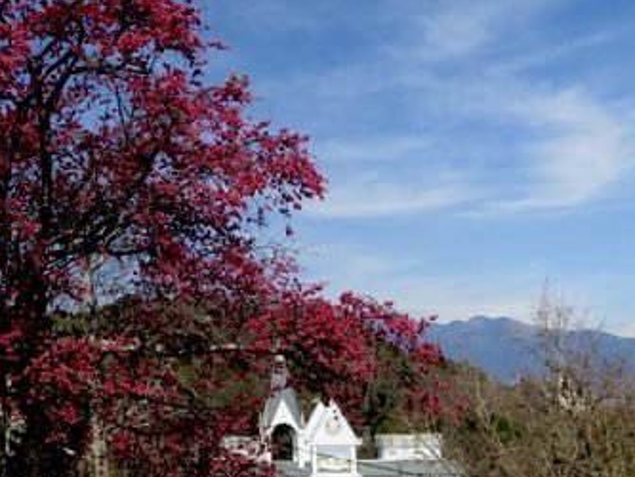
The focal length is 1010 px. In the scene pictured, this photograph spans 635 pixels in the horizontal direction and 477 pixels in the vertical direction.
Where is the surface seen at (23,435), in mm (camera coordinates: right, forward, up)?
(-4950, 16942, -3317)

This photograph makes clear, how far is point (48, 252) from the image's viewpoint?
1703 cm

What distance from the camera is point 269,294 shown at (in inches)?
660

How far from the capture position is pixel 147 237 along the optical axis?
16.9 m

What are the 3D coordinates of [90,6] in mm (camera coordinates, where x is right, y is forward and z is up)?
(-3651, 15949, 3724)

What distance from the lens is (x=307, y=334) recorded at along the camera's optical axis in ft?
53.2

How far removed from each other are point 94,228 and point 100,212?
16.4 inches

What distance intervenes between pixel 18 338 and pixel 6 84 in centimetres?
391

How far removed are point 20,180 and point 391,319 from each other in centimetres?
686

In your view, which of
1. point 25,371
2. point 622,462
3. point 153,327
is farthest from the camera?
point 622,462

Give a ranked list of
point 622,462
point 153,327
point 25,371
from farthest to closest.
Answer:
point 622,462 > point 153,327 > point 25,371

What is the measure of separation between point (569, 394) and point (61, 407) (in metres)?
32.4

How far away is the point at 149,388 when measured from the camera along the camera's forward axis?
1618 cm

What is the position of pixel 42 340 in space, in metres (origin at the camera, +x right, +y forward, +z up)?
(-4.27, 15.60, -1.58)

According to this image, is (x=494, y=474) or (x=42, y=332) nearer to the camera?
(x=42, y=332)

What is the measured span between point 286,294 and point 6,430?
5192mm

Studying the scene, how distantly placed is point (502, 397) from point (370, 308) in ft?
108

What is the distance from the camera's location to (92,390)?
1562 cm

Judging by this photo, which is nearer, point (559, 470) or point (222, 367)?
point (222, 367)

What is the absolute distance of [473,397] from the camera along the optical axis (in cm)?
4610

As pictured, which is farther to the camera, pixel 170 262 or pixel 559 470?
pixel 559 470

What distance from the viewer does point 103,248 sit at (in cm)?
1739

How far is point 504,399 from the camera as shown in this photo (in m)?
47.2
